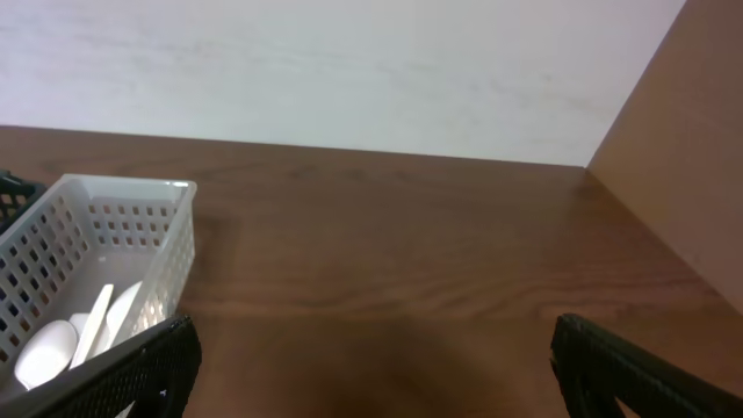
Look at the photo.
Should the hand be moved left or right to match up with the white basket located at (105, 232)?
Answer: left
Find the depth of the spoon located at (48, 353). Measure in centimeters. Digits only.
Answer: 29.8
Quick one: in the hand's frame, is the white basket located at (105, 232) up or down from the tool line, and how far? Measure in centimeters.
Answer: down 11.2
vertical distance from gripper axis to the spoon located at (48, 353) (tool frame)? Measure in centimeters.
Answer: down 15.9
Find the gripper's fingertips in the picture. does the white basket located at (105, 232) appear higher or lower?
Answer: higher
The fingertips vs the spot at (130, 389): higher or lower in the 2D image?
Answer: higher
